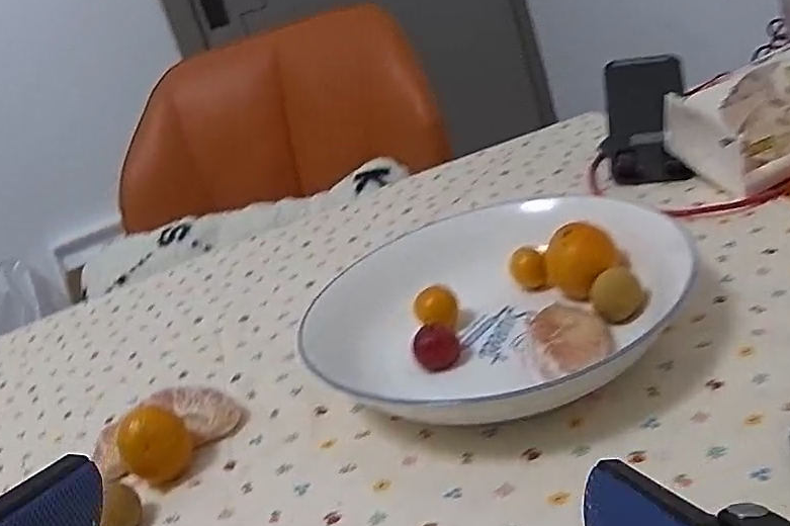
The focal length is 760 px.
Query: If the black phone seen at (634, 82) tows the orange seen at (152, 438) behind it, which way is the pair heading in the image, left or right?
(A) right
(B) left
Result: A
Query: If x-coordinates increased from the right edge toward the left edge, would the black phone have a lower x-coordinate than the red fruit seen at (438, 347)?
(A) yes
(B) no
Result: A
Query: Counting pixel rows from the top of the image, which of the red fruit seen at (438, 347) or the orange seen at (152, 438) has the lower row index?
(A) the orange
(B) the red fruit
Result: B
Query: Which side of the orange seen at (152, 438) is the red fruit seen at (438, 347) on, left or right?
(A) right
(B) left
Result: A
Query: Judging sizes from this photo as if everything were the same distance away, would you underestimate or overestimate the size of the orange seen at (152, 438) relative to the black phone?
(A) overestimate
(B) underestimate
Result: A
